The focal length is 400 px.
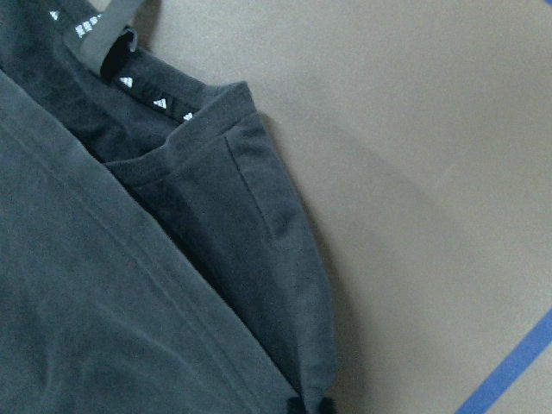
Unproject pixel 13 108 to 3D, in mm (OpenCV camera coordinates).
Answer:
(-139, -51, 210)

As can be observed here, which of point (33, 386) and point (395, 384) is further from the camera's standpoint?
point (33, 386)

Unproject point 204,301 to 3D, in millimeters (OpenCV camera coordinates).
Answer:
(-33, 44, 183)

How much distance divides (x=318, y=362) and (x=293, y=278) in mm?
36

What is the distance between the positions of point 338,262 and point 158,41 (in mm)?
148

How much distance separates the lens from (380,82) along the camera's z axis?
19.5 centimetres

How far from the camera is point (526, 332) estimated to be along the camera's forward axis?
0.608 ft

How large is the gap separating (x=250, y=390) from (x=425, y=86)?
6.37 inches

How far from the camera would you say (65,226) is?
8.17 inches

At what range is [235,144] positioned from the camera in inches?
7.46

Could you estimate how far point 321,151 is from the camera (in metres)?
0.198

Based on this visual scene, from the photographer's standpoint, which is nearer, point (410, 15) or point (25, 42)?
point (410, 15)

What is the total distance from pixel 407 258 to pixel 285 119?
0.299 feet

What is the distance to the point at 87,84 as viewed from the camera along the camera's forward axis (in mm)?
210

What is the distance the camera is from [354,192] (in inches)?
7.72

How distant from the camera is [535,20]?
0.186 m

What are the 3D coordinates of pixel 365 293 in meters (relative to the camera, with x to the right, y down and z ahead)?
(0.043, 0.043, 0.195)

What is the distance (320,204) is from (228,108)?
6.5 centimetres

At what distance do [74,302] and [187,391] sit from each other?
0.248ft

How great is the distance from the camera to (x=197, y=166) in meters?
0.195
